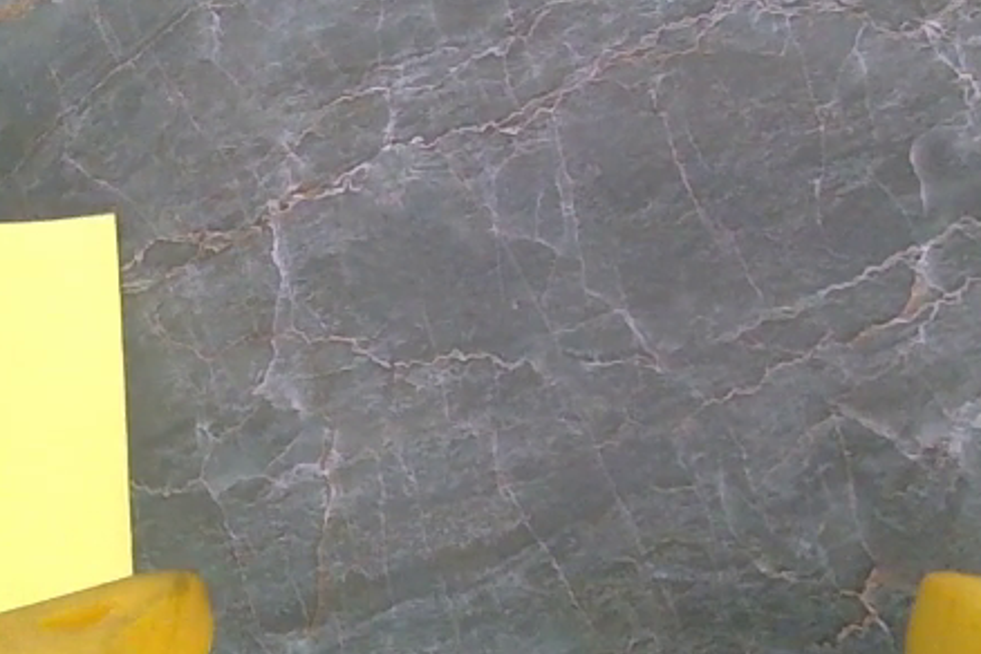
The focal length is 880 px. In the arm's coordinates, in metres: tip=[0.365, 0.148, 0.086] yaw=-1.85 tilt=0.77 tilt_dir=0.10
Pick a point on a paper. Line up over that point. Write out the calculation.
Paper: at (34, 518)
Going straight down, the gripper lands at: (694, 574)
Gap right in the image ≈ -0.155 m
Gap up in the image ≈ 0.009 m
Image right, in the arm's axes = (cos(yaw), sin(yaw)) = (cos(-1.85), sin(-1.85)) = (-0.276, -0.961)
Image up, in the arm's axes = (-sin(yaw), cos(yaw)) = (0.961, -0.276)
Move = gap right × image right + gap up × image up = -0.155 × (-0.276, -0.961) + 0.009 × (0.961, -0.276) = (0.051, 0.146) m
Target = tip + move = (0.365, 0.148) + (0.051, 0.146) = (0.416, 0.294) m
Distance to move = √(0.051² + 0.146²) = 0.155 m
Lined up before moving (within 0.02 m)? 0.155 ≥ 0.02, so no
